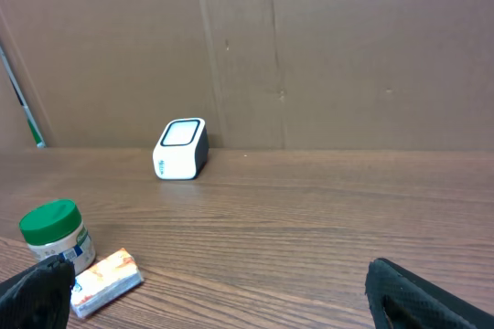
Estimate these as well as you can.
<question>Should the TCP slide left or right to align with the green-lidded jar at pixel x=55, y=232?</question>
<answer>left</answer>
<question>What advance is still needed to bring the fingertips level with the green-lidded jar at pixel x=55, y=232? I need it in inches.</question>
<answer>8.1 inches</answer>
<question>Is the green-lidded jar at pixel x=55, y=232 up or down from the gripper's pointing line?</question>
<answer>down</answer>
